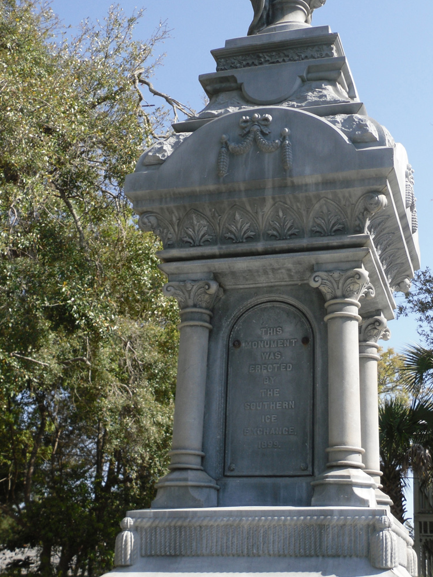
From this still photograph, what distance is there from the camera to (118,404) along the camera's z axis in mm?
16312

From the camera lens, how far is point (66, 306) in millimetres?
15048

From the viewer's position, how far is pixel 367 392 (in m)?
6.91

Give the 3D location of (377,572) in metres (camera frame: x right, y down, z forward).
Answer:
(1.02, 1.81, 4.94)

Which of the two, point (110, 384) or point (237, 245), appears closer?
point (237, 245)

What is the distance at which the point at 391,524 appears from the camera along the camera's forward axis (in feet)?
17.4

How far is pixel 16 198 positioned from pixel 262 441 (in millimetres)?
8179

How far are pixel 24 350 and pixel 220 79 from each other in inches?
346

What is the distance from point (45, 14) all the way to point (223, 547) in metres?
13.7

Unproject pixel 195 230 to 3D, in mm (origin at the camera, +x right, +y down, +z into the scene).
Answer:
(-175, -480, 6458)

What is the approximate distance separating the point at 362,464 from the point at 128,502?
1602 centimetres

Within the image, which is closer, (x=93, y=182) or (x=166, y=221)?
(x=166, y=221)

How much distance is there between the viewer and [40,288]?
46.0 feet

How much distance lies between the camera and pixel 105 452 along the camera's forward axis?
790 inches

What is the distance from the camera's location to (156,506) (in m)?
5.82

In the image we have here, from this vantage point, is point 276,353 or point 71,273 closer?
point 276,353

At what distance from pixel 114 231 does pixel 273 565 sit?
11.3 m

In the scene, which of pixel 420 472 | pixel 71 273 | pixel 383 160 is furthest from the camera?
pixel 420 472

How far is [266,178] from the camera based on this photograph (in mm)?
6132

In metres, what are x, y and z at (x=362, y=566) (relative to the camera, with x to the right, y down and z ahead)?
(0.94, 1.79, 5.00)

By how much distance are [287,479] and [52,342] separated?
978 centimetres

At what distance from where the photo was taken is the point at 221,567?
5299 millimetres

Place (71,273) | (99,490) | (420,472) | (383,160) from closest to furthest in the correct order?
(383,160) < (71,273) < (420,472) < (99,490)
